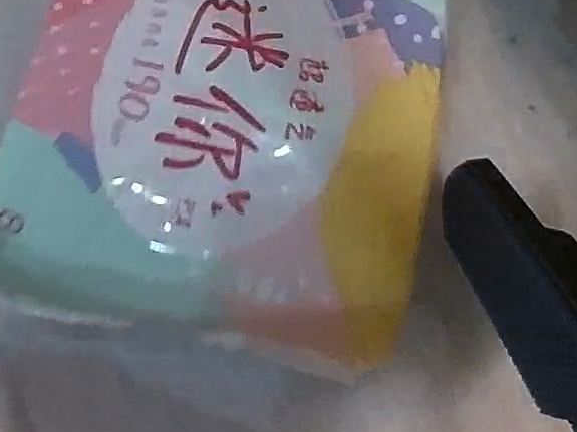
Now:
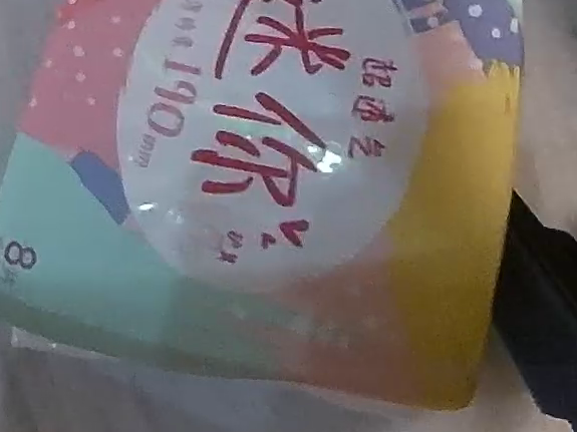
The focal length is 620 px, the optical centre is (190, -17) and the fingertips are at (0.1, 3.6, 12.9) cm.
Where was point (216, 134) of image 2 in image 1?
[175, 119]
